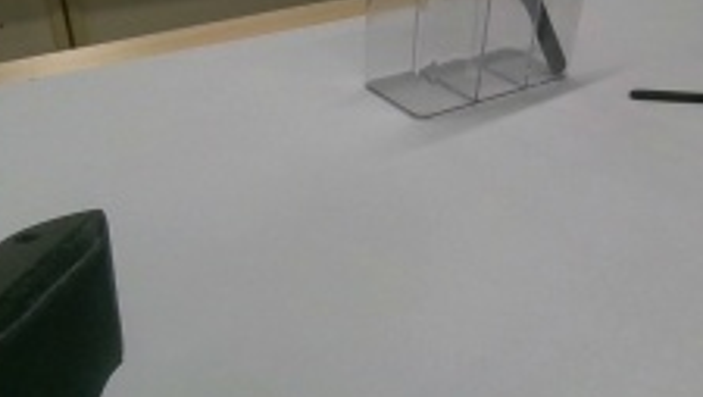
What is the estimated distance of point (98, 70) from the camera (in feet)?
1.392

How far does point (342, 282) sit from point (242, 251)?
45 mm

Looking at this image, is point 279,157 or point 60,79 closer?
point 279,157

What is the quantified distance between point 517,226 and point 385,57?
13.9 centimetres

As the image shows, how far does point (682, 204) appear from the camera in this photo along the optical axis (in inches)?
12.36

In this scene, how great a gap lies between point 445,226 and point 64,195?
171 millimetres

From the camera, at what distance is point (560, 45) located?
1.360 feet

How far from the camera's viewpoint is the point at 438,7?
34.7 centimetres

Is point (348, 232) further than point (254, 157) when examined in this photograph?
No

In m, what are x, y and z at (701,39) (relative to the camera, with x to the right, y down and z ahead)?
(0.265, -0.121, 0.503)

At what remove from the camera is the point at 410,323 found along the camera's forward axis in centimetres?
24.5

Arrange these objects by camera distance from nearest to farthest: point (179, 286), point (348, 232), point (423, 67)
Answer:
point (179, 286) < point (348, 232) < point (423, 67)

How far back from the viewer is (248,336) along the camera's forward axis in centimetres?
23.7

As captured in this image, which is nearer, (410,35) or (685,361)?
(685,361)

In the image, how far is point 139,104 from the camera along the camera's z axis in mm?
385

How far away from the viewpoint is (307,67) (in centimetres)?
43.7

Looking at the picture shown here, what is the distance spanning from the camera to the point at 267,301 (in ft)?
0.828

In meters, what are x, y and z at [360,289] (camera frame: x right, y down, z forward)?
(0.004, 0.035, 0.259)

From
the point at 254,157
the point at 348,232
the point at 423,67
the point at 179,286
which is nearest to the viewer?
the point at 179,286

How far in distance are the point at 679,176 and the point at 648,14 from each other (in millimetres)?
265

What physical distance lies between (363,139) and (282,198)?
7.0 cm

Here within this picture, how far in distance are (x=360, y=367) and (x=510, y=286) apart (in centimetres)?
7.3

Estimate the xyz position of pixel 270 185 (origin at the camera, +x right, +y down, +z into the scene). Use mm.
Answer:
(-38, -6, 318)
